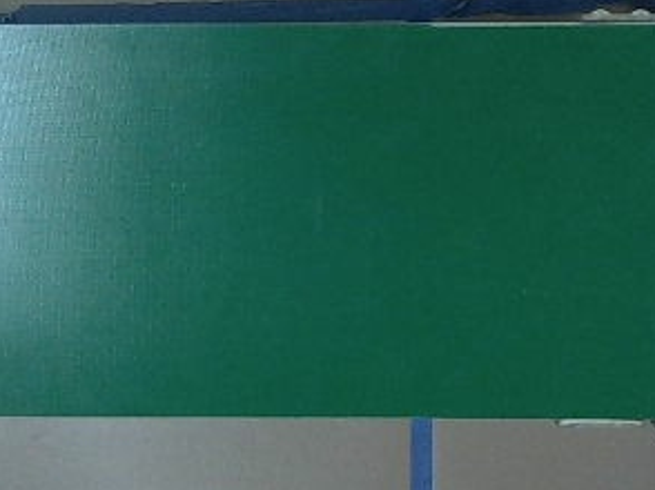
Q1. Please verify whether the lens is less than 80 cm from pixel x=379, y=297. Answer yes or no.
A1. yes

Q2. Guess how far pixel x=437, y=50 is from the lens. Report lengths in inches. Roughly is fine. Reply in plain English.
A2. Looking through the camera, pixel x=437, y=50 is about 15 in away.

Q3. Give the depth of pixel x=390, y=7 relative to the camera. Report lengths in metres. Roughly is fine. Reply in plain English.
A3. From where the picture was taken, pixel x=390, y=7 is about 0.45 m away.

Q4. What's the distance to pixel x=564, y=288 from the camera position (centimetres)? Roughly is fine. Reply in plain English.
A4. From the lens, pixel x=564, y=288 is about 39 cm away.

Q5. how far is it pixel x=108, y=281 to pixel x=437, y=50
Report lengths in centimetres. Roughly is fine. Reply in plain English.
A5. As the crow flies, pixel x=108, y=281 to pixel x=437, y=50 is 15 cm.

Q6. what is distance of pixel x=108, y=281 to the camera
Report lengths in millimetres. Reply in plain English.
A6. Pixel x=108, y=281 sits 398 mm from the camera.

